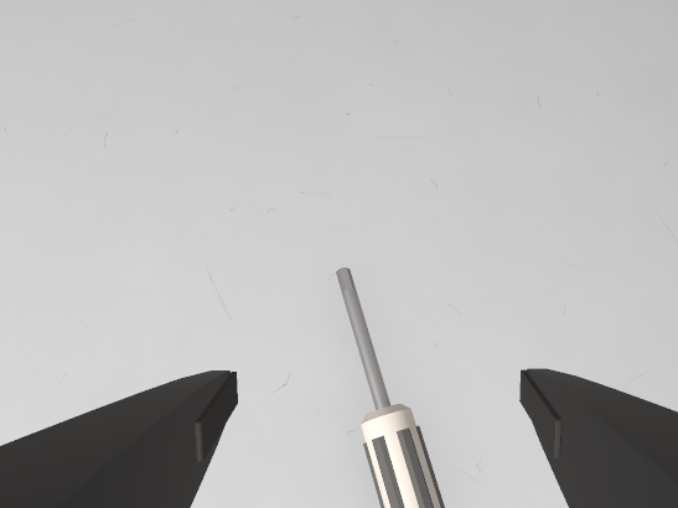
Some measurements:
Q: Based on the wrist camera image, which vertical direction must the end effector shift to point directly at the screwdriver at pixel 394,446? Down.
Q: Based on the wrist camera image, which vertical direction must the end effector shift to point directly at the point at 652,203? Up.
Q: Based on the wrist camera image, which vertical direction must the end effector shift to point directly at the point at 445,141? Up.
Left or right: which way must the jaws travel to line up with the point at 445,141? Right.
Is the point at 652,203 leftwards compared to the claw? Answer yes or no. No.
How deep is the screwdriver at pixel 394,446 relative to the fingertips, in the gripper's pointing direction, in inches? 2.1 inches.
